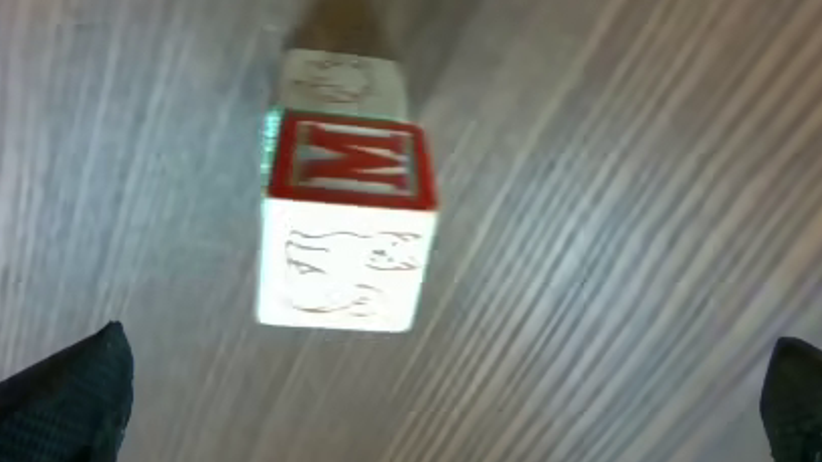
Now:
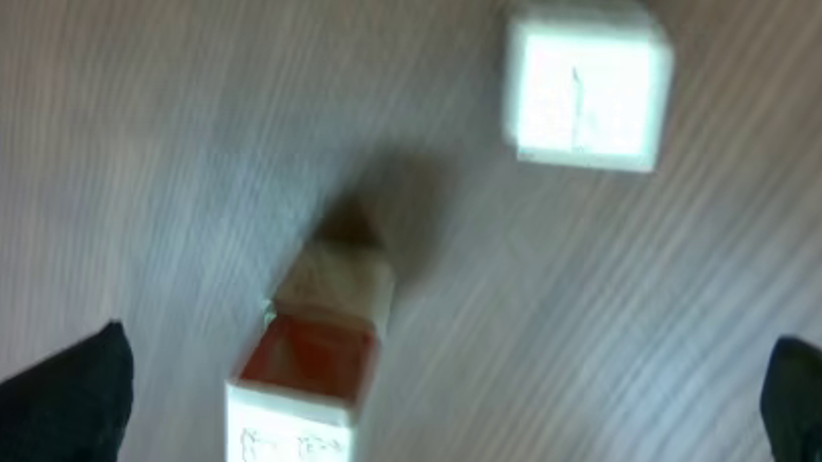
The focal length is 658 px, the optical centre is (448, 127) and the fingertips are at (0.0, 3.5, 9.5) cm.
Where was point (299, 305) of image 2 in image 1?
[310, 110]
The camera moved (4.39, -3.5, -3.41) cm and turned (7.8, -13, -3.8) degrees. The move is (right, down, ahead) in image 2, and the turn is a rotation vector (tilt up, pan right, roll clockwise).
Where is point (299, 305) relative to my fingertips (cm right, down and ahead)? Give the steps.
Same point in image 1: (310, 110)
Lens distortion: small
Corrected for the turn = (310, 110) rotated by (-7.8, 13, 3.8) degrees = (460, 196)
Shift in x = 460 - 299 = 161 px
Pixels from centre = 460 - 448 = 12 px
Depth = (focal length * move right - pixels from centre * move ahead) / shift = (658 * 4.39 - 12 * (-3.41)) / 161 = (2888.62 - (-40.92)) / 161 = 2929.54 / 161 = 18.2 cm
Right of the camera = (x - centre x) * depth / focal length = (299 - 448) * 18.2 / 658 = -4.1 cm
Down from the camera = (y - centre y) * depth / focal length = (305 - 127) * 18.2 / 658 = 4.9 cm
From the fingertips = (right, down, depth) - fingertips = (-4.1, 4.9, 18.2) - (0.0, 3.5, 9.5) = (-4.1, 1.4, 8.7) cm
Between the fingers? no
